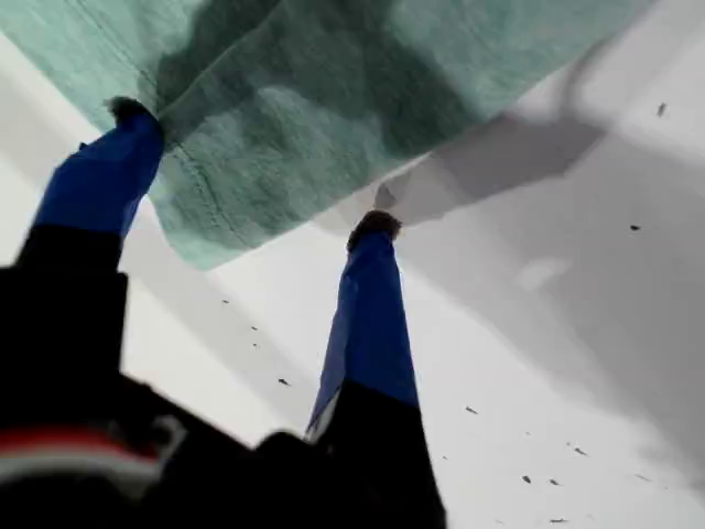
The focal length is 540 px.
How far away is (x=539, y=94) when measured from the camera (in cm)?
11.3

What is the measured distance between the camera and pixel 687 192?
0.373ft

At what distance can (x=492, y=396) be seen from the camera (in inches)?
7.09

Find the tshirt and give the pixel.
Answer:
(332, 89)

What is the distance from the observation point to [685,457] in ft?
0.545

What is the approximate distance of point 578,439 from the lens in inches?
7.07

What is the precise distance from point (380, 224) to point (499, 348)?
55 mm

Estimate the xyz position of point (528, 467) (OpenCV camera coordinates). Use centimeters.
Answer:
(6.6, 7.4, 19.9)

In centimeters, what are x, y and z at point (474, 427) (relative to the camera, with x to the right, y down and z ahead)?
(4.5, 5.8, 19.5)

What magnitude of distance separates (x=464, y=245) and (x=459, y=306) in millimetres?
23

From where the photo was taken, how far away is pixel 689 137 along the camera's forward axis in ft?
0.352

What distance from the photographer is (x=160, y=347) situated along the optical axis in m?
0.232

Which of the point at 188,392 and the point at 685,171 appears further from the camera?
the point at 188,392

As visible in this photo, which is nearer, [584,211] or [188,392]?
[584,211]

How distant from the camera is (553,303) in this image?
14.4cm

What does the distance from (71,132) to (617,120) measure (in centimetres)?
15.4

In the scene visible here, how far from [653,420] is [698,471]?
0.025 metres

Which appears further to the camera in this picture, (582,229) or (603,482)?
(603,482)
